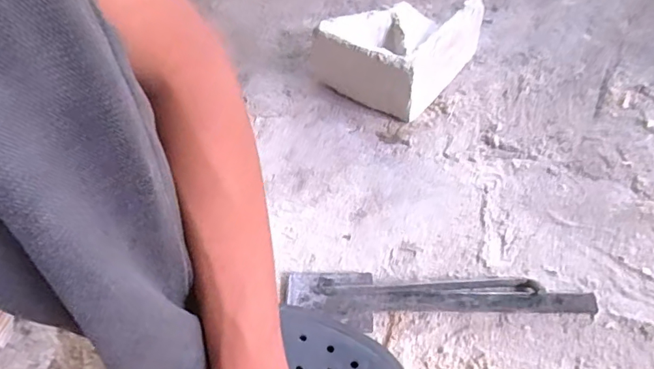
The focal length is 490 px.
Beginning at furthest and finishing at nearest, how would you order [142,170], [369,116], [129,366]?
[369,116] → [129,366] → [142,170]

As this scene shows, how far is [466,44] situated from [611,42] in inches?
9.95

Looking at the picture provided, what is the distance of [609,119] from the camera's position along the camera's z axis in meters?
0.693

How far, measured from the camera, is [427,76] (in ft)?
2.158

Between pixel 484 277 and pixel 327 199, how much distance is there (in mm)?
207

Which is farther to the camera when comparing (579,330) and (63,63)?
(579,330)

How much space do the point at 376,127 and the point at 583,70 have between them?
35.0 centimetres

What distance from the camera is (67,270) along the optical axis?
18.4 centimetres

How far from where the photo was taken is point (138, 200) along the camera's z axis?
226 mm

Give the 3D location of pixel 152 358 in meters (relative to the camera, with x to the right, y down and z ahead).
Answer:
(-0.092, 0.091, 0.256)

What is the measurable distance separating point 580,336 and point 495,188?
0.195 metres

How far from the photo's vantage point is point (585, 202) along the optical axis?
60.1cm

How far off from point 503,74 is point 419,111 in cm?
17.4

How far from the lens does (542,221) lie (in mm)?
586

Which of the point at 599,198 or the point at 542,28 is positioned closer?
the point at 599,198

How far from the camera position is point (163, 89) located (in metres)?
0.276

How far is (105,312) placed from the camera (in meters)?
0.211

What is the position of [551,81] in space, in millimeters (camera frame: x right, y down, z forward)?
(347, -159, 751)

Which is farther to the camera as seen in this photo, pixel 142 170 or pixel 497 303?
pixel 497 303

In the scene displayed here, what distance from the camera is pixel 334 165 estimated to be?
65.2 cm

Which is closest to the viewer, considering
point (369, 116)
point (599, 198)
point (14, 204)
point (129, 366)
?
point (14, 204)

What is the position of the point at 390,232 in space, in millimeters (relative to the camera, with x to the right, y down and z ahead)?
(76, 57, 583)

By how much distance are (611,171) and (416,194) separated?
25.5 centimetres
